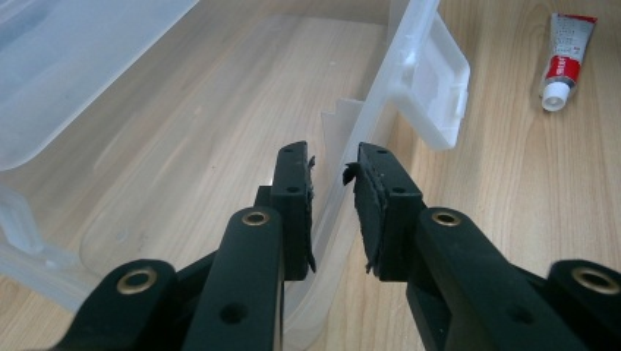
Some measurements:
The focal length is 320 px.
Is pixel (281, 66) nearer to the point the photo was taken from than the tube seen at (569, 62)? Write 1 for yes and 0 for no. 0
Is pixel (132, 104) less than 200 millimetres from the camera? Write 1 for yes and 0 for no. 0
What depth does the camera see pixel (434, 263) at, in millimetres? That's 67 millimetres.
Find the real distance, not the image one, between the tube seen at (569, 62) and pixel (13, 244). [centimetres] Close to 42 centimetres.
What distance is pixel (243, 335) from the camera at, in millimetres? It's 48 millimetres away.
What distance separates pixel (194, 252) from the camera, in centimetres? 20 centimetres, roughly.
